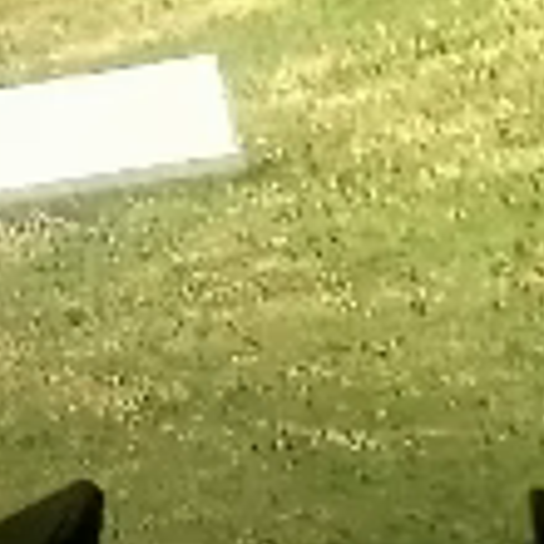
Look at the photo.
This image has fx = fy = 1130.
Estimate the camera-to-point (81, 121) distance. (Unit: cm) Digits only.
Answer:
37.6
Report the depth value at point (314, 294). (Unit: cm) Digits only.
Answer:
38.5
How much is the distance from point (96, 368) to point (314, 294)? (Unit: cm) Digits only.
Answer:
8.4
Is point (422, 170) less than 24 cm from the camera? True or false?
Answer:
False
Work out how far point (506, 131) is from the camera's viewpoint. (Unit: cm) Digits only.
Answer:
36.1
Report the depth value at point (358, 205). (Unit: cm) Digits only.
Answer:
37.4
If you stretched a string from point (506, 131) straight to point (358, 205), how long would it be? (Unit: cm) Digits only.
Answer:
5.2
